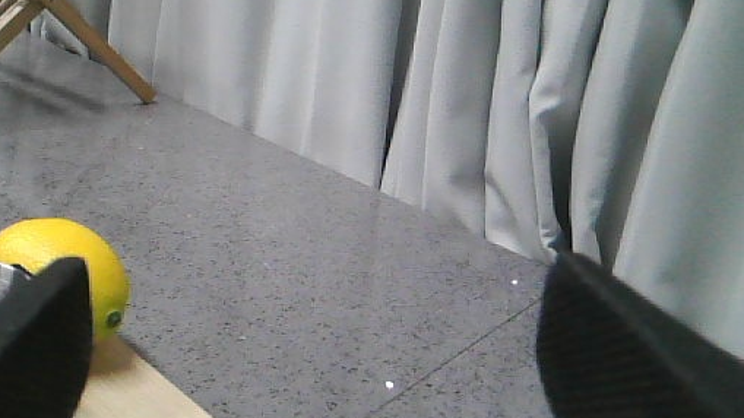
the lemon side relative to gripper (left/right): left
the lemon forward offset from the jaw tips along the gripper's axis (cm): 21.6
